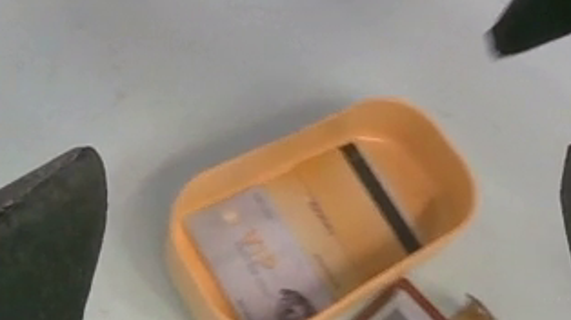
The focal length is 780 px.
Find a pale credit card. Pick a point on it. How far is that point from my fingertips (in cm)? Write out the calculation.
Where the fingertips would meet: pixel (332, 161), depth: about 14.9 cm
Pale credit card: pixel (270, 275), depth: about 44.9 cm
Ahead = object depth - fingertip depth = 44.9 - 14.9 = 30.0 cm
Right of the fingertips: about -3.9 cm
Down from the fingertips: about 10.2 cm
Straight-line distance = sqrt(ahead^2 + right^2 + down^2) = sqrt(30.0^2 + (-3.9)^2 + 10.2^2) = 31.9 cm
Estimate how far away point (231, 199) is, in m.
0.471
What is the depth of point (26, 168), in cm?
44.9
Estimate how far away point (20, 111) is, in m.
0.471
